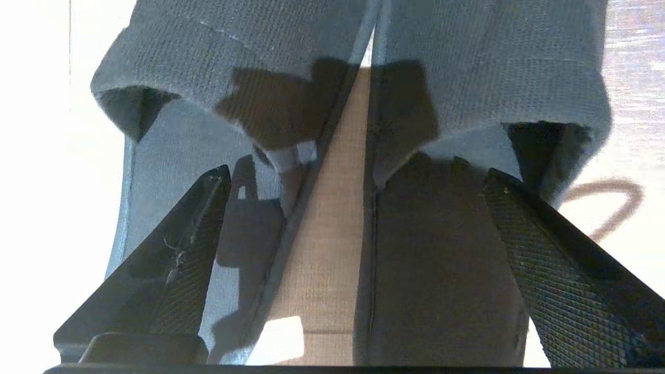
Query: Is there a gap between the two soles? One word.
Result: Yes
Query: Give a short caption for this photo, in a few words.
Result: Gripper above a pair of slippers
Query: Depth reading at the slippers at pixel (x=400, y=83) in centimeters? Answer in JSON.
Result: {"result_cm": 14.8}
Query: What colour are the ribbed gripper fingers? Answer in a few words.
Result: Black
Query: What is the depth value of the spot at (x=411, y=317) in centimeters? Answer in JSON.
Result: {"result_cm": 14.9}
